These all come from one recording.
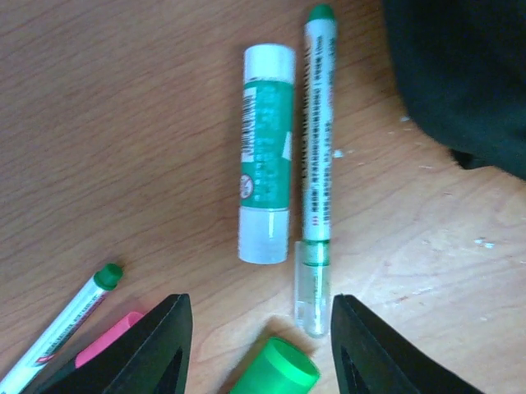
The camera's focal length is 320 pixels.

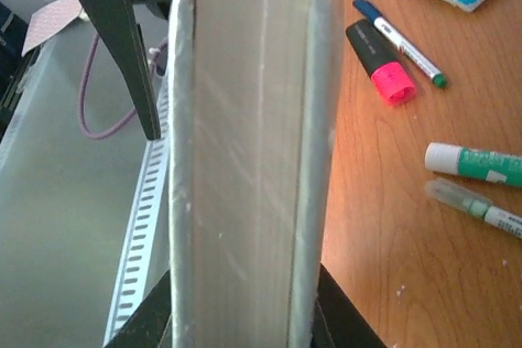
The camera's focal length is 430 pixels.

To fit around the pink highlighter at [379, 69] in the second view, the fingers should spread 2.6 centimetres.
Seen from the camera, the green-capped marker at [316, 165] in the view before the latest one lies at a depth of 12.7 centimetres.
